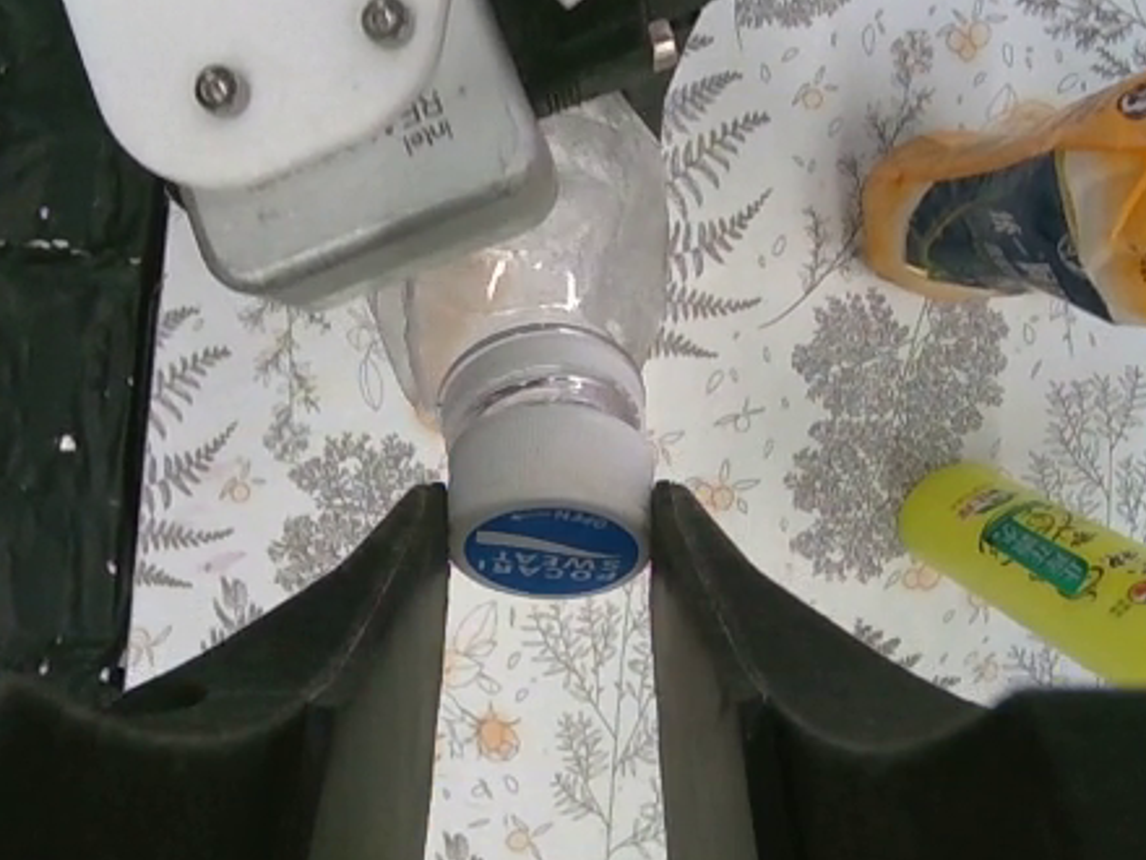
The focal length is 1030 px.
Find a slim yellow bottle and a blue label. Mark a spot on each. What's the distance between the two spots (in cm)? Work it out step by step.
Slim yellow bottle: at (1123, 611), depth ~ 28.7 cm
Blue label: at (556, 553), depth ~ 14.1 cm
Difference in the image plane ~ 16.5 cm
Depth difference = 28.7 - 14.1 = 14.6 cm
Distance = sqrt(difference in the image plane**2 + depth difference**2) = sqrt(16.5**2 + 14.6**2) = 22.0 cm
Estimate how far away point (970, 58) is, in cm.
40.6
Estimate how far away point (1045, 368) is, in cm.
42.3
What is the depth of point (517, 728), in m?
0.426
